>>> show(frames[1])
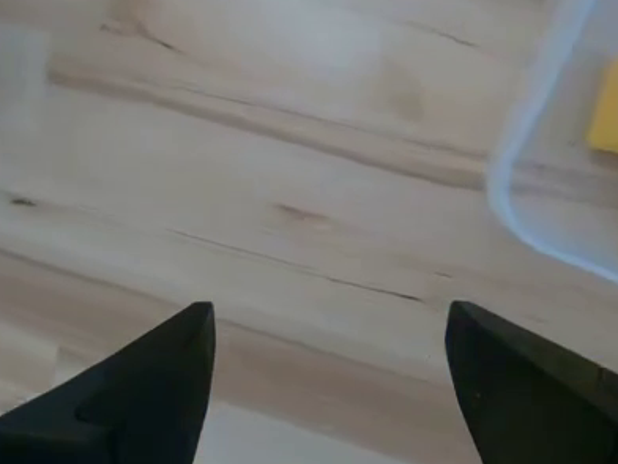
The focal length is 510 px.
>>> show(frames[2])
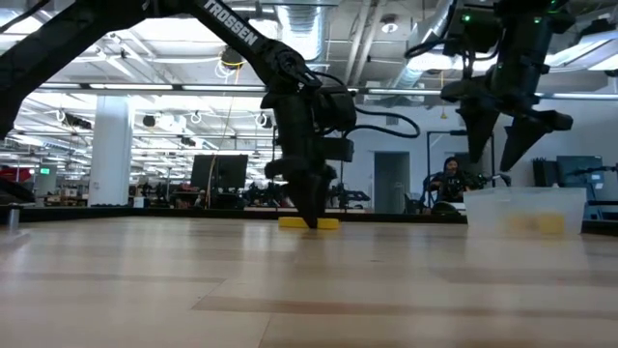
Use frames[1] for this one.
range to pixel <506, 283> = 19.2 cm
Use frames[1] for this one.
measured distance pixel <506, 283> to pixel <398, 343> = 4.6 cm
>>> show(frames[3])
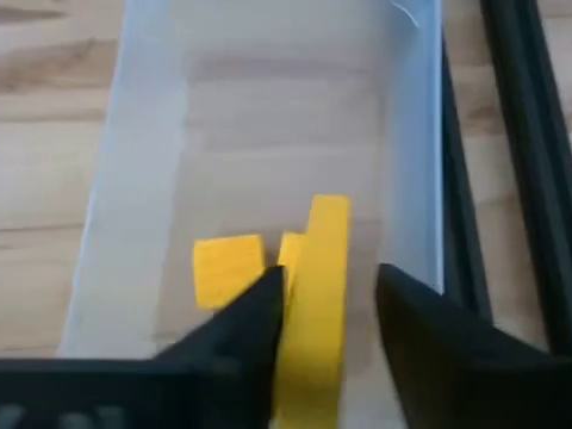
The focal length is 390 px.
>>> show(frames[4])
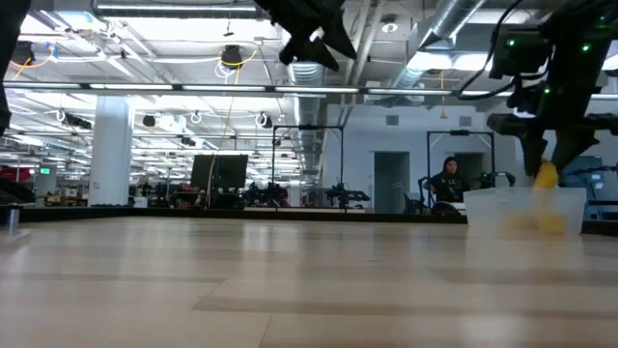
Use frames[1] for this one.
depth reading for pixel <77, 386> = 6.7 cm
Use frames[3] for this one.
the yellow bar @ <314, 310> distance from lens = 10.3 cm
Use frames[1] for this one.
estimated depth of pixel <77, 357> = 22.4 cm
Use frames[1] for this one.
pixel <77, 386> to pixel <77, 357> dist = 17.7 cm
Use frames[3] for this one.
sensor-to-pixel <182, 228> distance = 20.5 cm
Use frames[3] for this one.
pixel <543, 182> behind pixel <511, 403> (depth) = 13.7 cm
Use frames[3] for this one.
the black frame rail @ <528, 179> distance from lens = 19.1 cm
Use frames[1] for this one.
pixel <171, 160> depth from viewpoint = 20.7 cm
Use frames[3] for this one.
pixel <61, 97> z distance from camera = 22.8 cm
